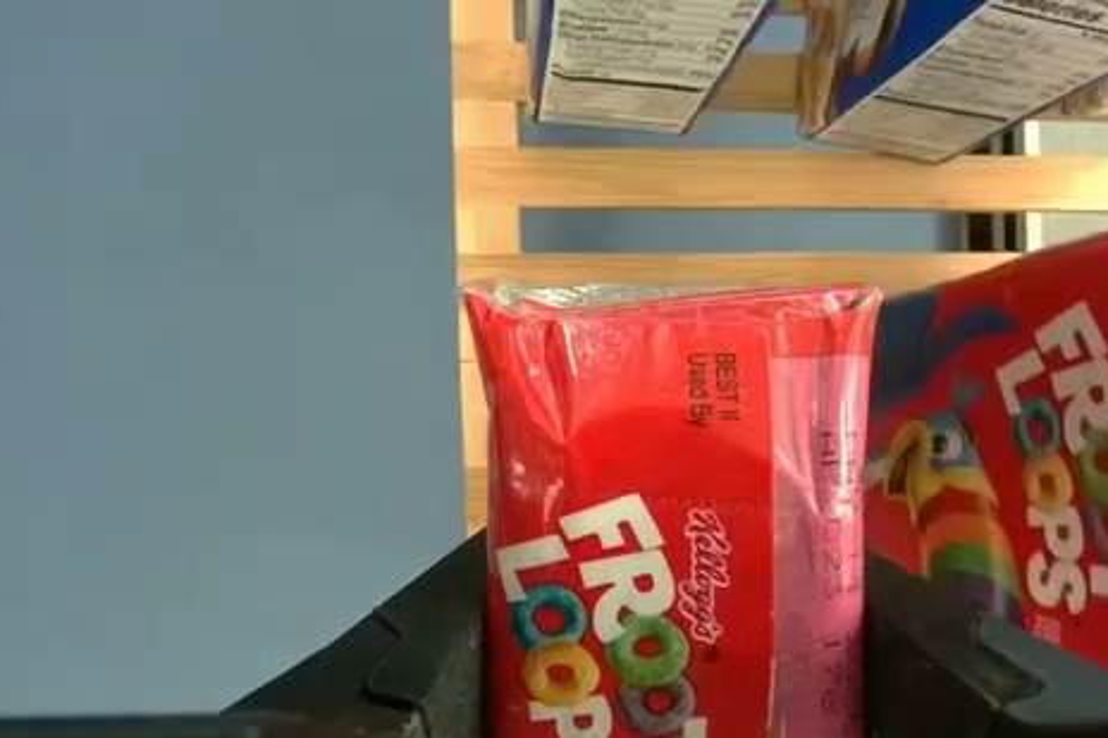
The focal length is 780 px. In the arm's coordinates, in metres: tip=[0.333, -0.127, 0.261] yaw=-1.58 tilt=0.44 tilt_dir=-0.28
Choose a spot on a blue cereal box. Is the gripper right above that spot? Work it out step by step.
Blue cereal box: pixel (631, 56)
Going straight down, the gripper lands at: (672, 556)
Gap right in the image ≈ 0.001 m
Gap up in the image ≈ 0.095 m
Image right, in the arm's axes = (cos(yaw), sin(yaw)) = (cos(-1.58), sin(-1.58)) = (-0.009, -1.000)
Image up, in the arm's axes = (-sin(yaw), cos(yaw)) = (1.000, -0.009)
Move = gap right · image right + gap up · image up = 0.001 · (-0.009, -1.000) + 0.095 · (1.000, -0.009) = (0.095, -0.002) m
New position = tip + move = (0.333, -0.127) + (0.095, -0.002) = (0.428, -0.129) m
Distance to move = √(0.095² + (-0.002)²) = 0.095 m
Lined up (within 0.02 m)? 0.095 ≥ 0.02, so no
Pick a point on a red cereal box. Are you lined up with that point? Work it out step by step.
Red cereal box: pixel (679, 395)
Going straight down, the gripper lands at: (672, 556)
Gap right in the image ≈ -0.005 m
Gap up in the image ≈ 0.020 m
Image right, in the arm's axes = (cos(yaw), sin(yaw)) = (cos(-1.58), sin(-1.58)) = (-0.009, -1.000)
Image up, in the arm's axes = (-sin(yaw), cos(yaw)) = (1.000, -0.009)
Move = gap right · image right + gap up · image up = -0.005 · (-0.009, -1.000) + 0.020 · (1.000, -0.009) = (0.020, 0.005) m
New position = tip + move = (0.333, -0.127) + (0.020, 0.005) = (0.353, -0.122) m
Distance to move = √(0.020² + 0.005²) = 0.021 m
Lined up (within 0.02 m)? 0.021 ≥ 0.02, so no
